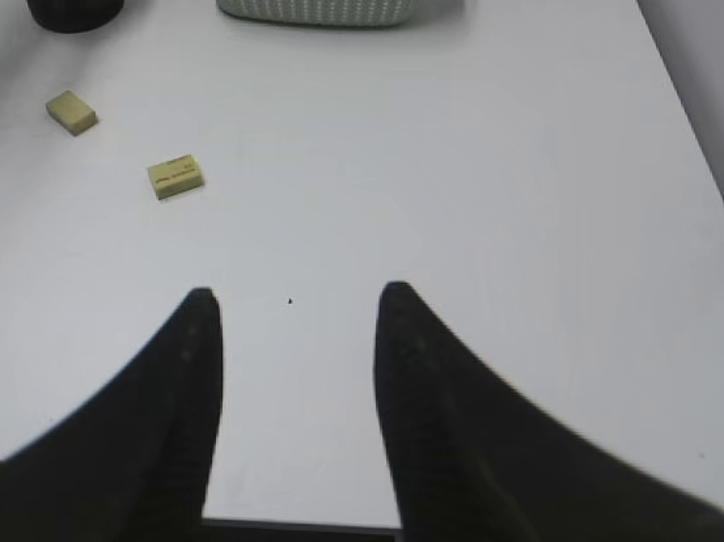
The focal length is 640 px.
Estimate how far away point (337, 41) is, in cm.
51.6
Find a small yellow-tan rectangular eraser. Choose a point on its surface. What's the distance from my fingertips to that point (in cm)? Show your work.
Where the fingertips would meet: at (301, 338), depth ≈ 12.1 cm
Small yellow-tan rectangular eraser: at (176, 176), depth ≈ 41.7 cm
Forward = object depth − fingertip depth = 41.7 − 12.1 = 29.6 cm
Right of the fingertips ≈ -8.4 cm
Down from the fingertips ≈ -4.3 cm
Distance = √(forward² + right² + down²) = √(29.6² + (-8.4)² + (-4.3)²) = 31.1 cm
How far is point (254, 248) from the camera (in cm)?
39.6
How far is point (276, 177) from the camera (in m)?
0.430
